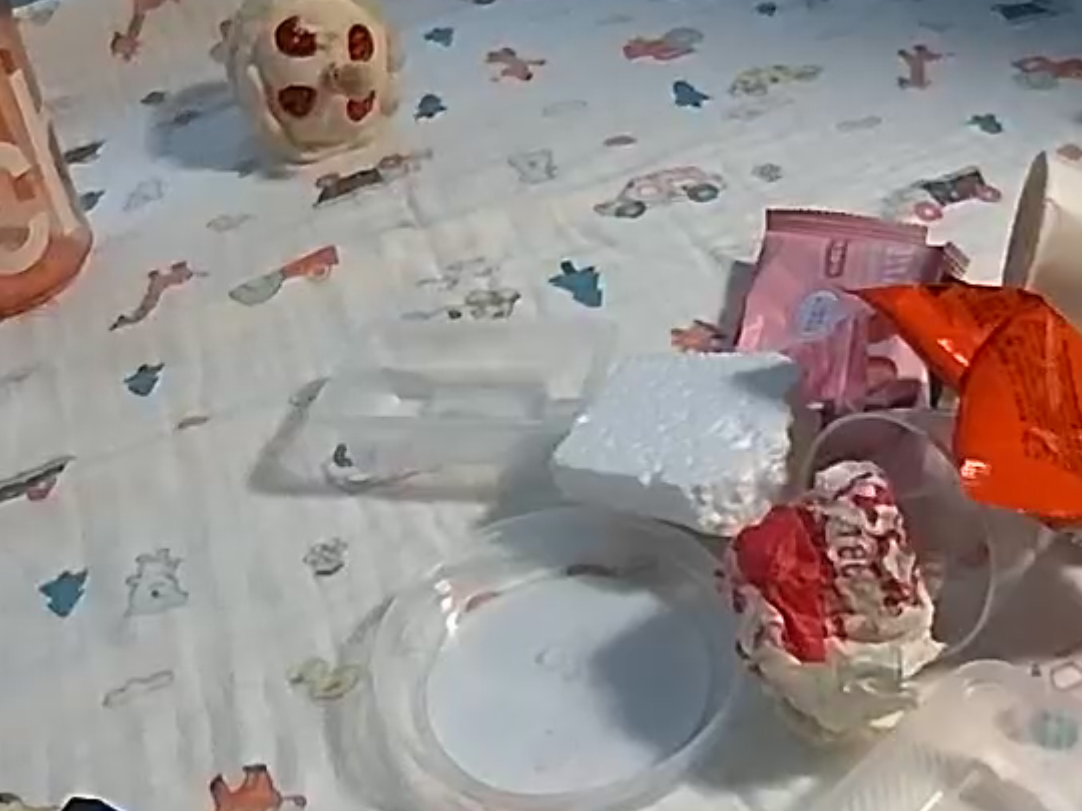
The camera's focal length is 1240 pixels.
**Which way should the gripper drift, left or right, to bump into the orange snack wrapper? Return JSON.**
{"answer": "right"}

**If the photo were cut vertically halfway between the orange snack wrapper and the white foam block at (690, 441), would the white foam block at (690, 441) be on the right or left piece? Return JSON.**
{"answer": "left"}

